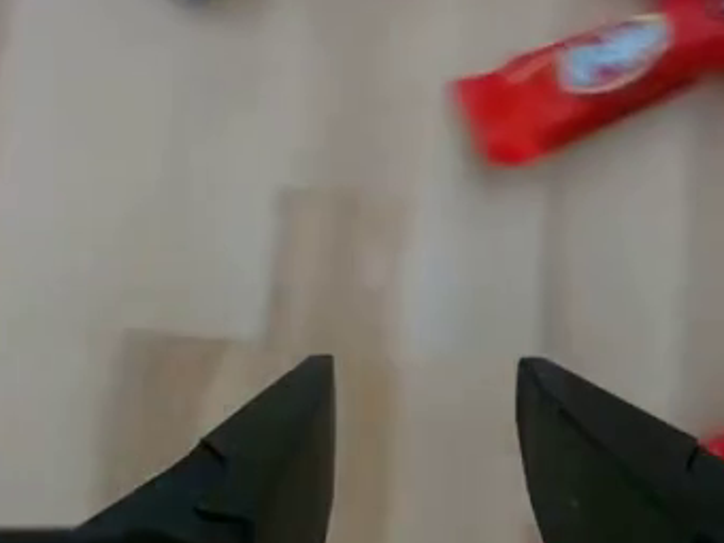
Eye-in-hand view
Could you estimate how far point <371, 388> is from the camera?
roughly 21.1 cm

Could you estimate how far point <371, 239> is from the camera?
roughly 21.6 cm

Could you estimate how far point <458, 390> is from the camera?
roughly 21.3 cm

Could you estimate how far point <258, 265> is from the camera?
roughly 21.2 cm

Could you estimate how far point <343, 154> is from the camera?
roughly 21.8 cm

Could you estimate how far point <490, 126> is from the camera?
roughly 21.0 cm

